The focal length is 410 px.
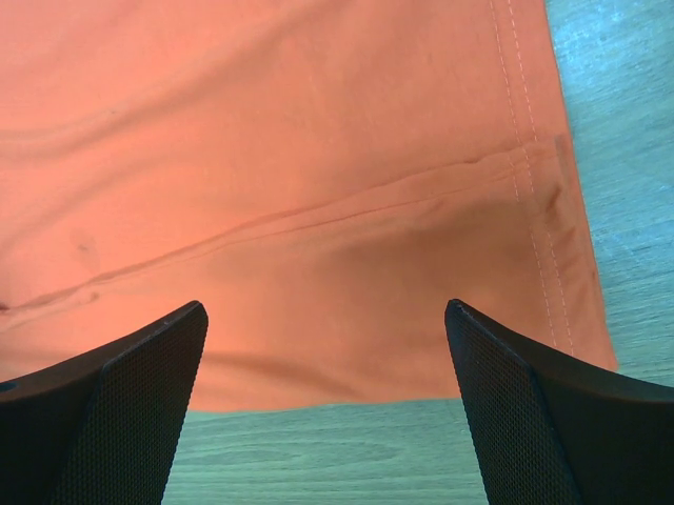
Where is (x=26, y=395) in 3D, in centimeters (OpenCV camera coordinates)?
(-5.3, 2.4, 6.9)

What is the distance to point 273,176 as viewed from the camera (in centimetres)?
20.3

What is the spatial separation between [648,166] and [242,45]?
17.5cm

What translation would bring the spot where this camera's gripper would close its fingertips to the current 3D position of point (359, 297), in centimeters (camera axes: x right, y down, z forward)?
(1.6, 0.1, 5.6)

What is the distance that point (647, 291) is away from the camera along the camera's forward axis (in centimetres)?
16.0

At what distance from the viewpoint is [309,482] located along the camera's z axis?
0.255 metres

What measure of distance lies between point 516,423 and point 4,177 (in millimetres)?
333

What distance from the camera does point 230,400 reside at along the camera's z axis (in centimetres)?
25.7

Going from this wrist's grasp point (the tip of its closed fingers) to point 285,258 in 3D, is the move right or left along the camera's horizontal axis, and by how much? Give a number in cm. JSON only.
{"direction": "left", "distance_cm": 2.2}

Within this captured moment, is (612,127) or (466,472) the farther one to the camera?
(466,472)

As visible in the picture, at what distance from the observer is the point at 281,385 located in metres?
0.239

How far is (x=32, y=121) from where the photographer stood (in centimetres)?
25.0

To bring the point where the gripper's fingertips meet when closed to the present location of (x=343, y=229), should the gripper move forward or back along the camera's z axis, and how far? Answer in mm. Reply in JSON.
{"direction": "forward", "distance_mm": 48}

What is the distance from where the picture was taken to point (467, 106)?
0.164 meters

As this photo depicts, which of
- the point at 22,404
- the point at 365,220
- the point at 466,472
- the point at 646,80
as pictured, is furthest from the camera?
the point at 466,472

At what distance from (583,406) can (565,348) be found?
12.9cm

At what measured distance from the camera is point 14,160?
0.266 m

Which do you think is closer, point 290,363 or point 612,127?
point 612,127

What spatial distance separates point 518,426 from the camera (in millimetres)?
88

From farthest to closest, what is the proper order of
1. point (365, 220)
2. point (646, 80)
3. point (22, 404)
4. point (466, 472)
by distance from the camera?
1. point (466, 472)
2. point (365, 220)
3. point (646, 80)
4. point (22, 404)

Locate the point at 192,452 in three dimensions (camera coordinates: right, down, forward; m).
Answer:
(-0.103, 0.139, 0.287)

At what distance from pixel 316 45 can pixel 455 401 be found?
17.8cm

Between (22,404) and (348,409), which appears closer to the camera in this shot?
(22,404)

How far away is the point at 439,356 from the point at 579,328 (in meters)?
0.062

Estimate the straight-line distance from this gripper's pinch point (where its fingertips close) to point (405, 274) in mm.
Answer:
58

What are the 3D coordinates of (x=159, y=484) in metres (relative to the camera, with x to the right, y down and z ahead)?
(-0.048, 0.062, 0.110)

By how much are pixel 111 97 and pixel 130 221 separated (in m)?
0.070
